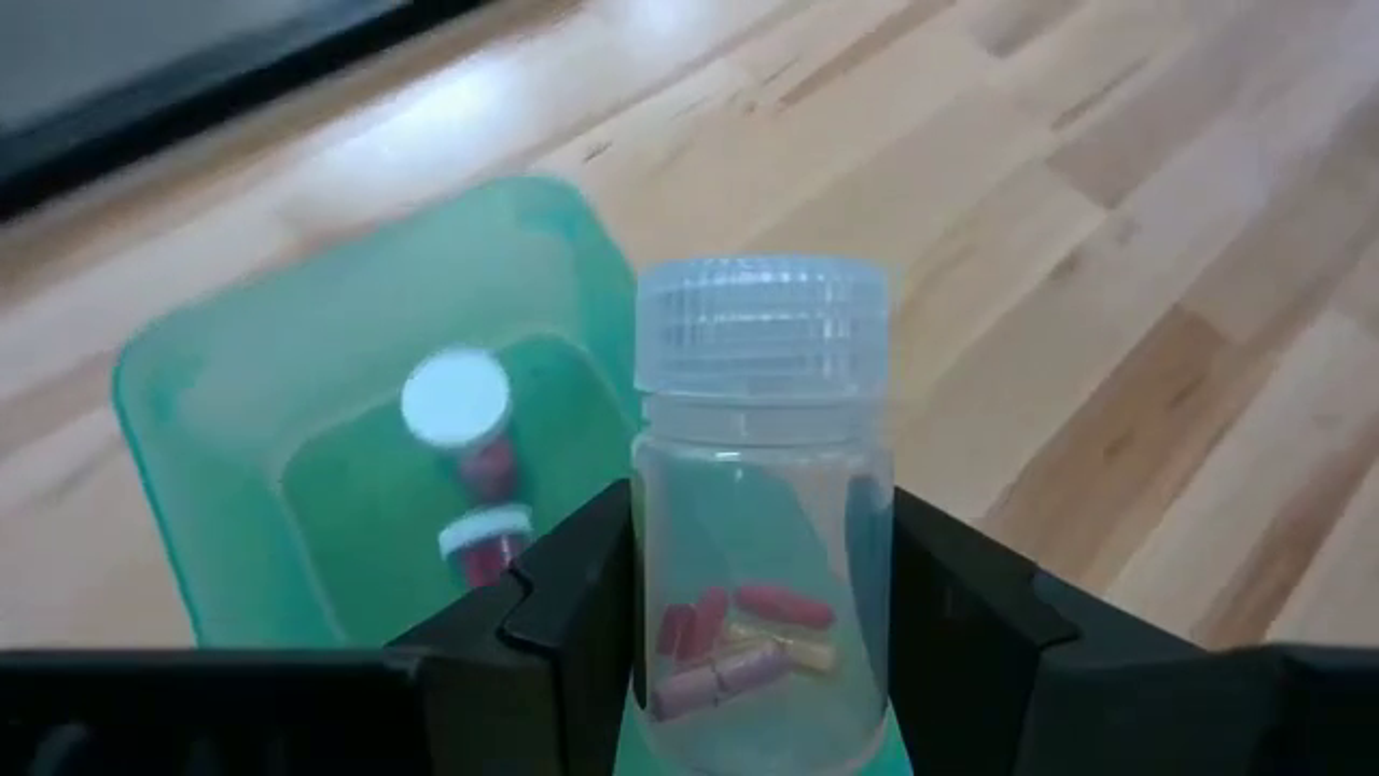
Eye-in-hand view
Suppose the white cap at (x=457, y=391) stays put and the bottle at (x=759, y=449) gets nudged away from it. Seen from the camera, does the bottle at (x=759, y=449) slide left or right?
right
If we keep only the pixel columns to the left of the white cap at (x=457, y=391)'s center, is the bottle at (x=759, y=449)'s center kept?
no
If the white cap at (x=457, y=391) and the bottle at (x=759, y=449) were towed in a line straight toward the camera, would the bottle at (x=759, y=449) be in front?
yes
